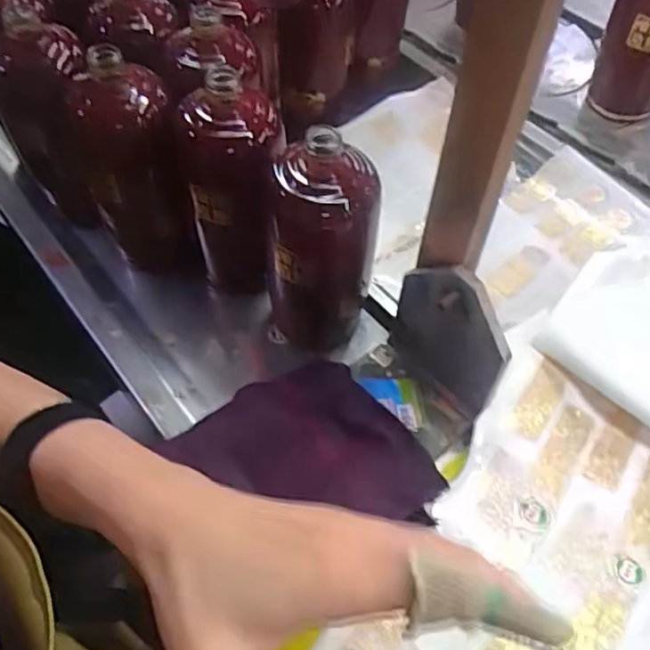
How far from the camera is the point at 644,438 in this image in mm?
478

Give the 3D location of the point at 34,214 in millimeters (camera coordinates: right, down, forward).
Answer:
(-279, -107, 622)

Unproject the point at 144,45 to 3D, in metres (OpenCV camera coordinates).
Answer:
(-0.149, -0.232, 0.530)

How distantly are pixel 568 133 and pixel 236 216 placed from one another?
0.40 metres

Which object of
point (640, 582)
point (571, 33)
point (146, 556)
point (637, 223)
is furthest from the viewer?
point (571, 33)

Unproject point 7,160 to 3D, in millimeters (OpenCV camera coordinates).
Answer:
(-334, -173, 680)

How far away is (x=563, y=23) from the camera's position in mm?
746

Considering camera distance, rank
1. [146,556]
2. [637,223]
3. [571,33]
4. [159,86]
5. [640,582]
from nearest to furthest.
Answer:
1. [146,556]
2. [640,582]
3. [159,86]
4. [637,223]
5. [571,33]

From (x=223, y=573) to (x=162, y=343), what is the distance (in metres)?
0.30

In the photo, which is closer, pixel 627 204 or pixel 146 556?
pixel 146 556

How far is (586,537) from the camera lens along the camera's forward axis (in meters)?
0.44

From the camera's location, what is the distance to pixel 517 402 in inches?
19.15

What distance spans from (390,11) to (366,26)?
0.03 meters

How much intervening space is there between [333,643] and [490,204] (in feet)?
0.95

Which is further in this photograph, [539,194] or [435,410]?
[539,194]

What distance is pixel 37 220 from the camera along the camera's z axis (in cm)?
62.0

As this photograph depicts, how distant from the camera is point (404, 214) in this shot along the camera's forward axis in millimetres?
633

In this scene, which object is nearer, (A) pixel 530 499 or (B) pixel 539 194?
(A) pixel 530 499

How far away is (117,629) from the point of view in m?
0.51

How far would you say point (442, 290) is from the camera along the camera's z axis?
43.9 centimetres

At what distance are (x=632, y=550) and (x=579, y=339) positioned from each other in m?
0.16

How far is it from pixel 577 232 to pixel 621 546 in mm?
294

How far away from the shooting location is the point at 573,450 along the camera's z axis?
1.559ft
